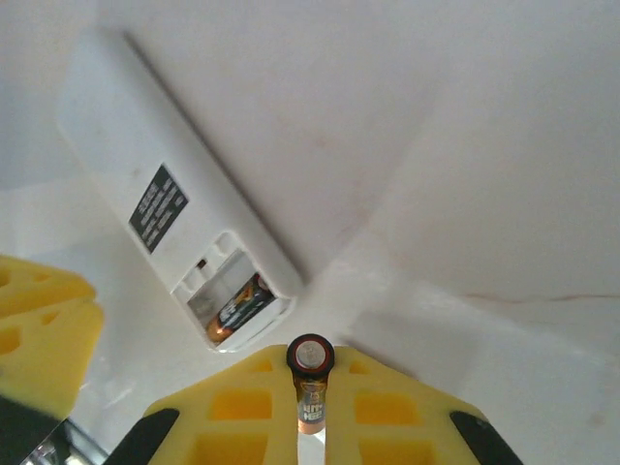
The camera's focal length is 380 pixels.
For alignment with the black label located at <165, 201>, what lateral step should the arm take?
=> 54 millimeters to the left.
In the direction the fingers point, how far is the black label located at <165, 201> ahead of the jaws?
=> 60 millimeters.
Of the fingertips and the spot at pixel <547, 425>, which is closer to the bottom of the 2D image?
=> The spot at pixel <547, 425>.
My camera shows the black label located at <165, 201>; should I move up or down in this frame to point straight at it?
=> Up.
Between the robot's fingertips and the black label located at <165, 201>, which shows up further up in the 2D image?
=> The black label located at <165, 201>.
